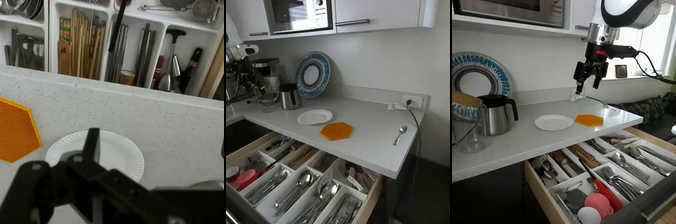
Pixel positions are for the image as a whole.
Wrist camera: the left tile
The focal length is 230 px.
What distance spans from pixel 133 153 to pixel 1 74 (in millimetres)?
312

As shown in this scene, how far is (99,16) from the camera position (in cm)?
49.9

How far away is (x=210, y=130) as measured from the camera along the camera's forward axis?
47.6cm

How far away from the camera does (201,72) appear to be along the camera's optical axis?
558 millimetres

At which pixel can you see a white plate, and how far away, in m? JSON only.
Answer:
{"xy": [116, 152], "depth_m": 0.522}

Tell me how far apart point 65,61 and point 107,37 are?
11.4 centimetres

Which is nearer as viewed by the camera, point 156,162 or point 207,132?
point 207,132

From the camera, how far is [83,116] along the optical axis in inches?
18.52

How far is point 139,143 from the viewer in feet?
1.658

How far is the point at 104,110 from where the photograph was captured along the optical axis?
1.509 feet

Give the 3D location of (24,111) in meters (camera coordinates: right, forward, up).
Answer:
(-0.174, 0.461, 0.002)

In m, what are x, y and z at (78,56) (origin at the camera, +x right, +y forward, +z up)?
(-0.078, 0.534, 0.131)

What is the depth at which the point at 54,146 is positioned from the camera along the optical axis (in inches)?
19.86

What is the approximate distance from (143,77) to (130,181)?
1.632ft

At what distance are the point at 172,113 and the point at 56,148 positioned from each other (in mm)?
266

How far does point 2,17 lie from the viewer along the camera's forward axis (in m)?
0.489

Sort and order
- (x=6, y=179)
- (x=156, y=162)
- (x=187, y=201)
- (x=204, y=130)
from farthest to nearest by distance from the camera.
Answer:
(x=6, y=179) > (x=156, y=162) > (x=204, y=130) > (x=187, y=201)

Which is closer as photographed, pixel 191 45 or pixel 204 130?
pixel 204 130
